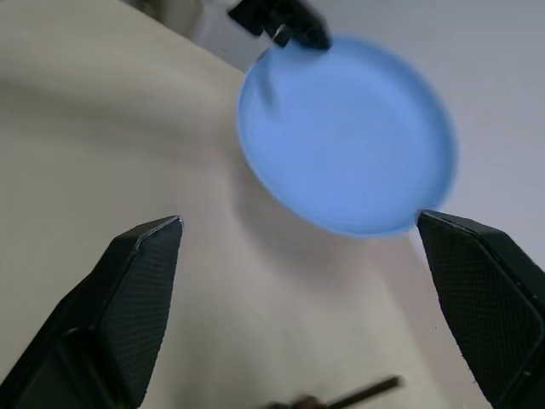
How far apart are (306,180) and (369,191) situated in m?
0.054

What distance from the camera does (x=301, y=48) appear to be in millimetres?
314

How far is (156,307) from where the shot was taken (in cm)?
8.0

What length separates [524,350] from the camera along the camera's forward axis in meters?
0.060

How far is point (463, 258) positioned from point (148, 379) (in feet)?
0.254

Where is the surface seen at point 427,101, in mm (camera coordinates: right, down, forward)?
(153, -98, 317)

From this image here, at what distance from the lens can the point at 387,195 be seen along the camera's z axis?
28.7 cm

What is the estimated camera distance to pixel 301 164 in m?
0.289

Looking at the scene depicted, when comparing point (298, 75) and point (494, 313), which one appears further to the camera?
point (298, 75)

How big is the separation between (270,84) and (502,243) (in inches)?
10.60

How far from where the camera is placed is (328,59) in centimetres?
32.3

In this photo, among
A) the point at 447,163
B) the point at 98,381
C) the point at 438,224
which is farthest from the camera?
the point at 447,163

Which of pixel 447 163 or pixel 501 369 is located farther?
pixel 447 163

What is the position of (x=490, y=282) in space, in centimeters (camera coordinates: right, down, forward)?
(4.6, 1.6, 6.8)

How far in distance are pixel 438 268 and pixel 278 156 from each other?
21.0 centimetres

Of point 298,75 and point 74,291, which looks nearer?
point 74,291

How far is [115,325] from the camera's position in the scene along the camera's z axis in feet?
0.201

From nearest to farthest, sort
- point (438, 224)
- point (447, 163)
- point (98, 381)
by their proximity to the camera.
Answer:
point (98, 381)
point (438, 224)
point (447, 163)

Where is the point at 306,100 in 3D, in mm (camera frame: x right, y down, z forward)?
(37, -97, 314)

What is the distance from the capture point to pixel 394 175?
0.971 ft

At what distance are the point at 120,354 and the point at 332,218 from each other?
22.3cm

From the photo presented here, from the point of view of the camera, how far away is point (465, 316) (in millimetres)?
78

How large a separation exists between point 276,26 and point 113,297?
28.8cm
